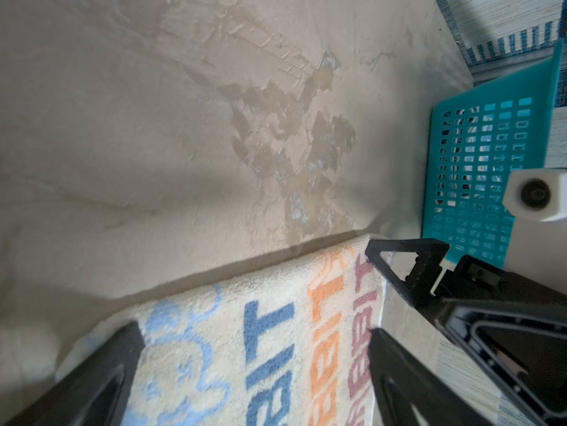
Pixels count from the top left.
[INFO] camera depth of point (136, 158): 86 mm
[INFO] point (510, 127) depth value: 286 mm
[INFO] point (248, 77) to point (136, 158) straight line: 70 mm
